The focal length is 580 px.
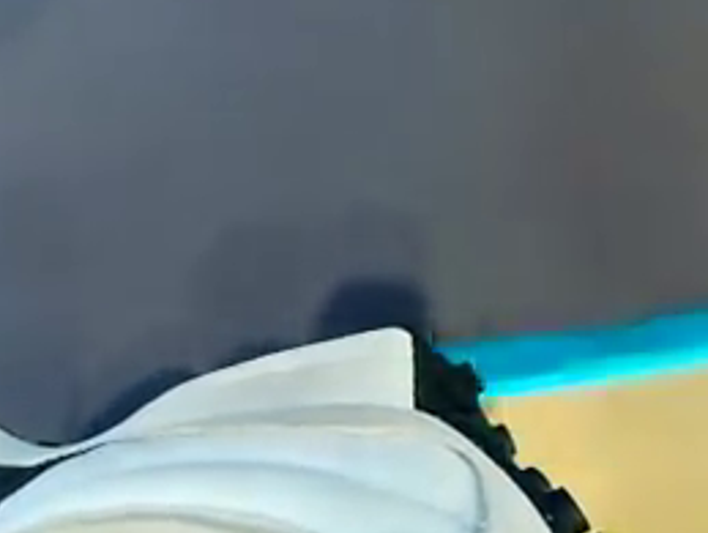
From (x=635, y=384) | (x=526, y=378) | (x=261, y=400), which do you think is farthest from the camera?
(x=635, y=384)

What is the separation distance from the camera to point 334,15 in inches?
15.24

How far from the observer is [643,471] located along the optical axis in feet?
1.238

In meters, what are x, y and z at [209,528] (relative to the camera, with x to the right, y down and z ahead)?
(-0.026, 0.040, 0.084)

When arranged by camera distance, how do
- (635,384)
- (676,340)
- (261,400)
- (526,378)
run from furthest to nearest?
(635,384)
(676,340)
(526,378)
(261,400)

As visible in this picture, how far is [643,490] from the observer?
0.378 meters

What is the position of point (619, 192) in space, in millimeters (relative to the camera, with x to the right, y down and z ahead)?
(188, -57, 382)

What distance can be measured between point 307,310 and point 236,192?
0.307 ft

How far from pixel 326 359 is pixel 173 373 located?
297 millimetres

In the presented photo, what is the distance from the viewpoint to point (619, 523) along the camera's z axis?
37.9cm

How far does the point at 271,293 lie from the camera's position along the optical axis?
0.390 metres

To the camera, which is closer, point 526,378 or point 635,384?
point 526,378

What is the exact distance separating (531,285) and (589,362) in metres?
0.127

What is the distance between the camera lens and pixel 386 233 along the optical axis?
0.388m

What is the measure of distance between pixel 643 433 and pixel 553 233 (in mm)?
167

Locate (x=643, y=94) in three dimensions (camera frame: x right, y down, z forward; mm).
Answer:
(208, -136, 381)

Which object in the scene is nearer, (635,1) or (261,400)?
(261,400)

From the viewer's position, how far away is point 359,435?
96 millimetres

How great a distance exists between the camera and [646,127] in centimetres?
38.1

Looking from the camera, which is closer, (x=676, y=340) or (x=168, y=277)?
(x=676, y=340)

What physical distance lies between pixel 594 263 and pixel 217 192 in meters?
0.270

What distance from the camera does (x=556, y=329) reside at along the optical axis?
38.4 cm

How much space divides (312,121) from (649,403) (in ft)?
1.039
